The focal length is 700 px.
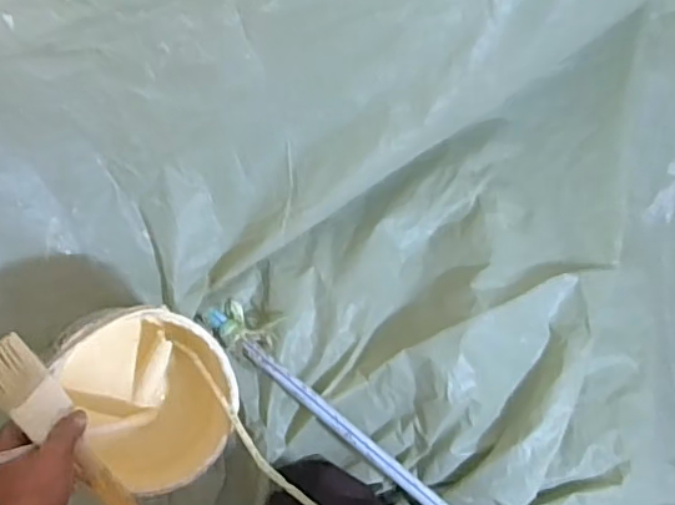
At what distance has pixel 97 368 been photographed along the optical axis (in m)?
0.731

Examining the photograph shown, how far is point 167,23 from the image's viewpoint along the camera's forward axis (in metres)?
0.647

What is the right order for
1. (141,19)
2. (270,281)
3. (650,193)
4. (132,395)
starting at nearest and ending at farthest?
(141,19) < (132,395) < (270,281) < (650,193)

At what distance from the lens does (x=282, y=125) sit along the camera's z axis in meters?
0.774

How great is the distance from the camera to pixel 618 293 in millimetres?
865

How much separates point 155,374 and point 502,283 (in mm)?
398

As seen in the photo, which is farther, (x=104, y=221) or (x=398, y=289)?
(x=398, y=289)

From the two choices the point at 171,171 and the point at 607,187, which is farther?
the point at 607,187

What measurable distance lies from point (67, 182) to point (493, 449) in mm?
559

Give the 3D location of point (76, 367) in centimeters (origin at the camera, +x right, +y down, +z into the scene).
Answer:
(-28.3, 12.6, 72.6)

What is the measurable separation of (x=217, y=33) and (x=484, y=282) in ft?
1.255

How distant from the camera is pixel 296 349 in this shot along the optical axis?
82.2 cm

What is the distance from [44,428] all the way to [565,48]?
666 mm

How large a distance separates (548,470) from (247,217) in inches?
17.68

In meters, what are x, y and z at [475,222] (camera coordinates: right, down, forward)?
(0.159, -0.028, 0.857)

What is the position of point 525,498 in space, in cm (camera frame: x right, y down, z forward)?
(21.3, 28.3, 77.9)

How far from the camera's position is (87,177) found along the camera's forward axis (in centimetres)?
73.9

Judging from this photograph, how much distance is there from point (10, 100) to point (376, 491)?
587 millimetres

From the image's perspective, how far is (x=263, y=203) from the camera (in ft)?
2.574

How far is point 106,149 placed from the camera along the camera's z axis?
0.730 metres

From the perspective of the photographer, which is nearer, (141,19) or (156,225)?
(141,19)

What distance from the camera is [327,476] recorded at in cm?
82.5

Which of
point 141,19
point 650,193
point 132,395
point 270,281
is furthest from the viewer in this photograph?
point 650,193
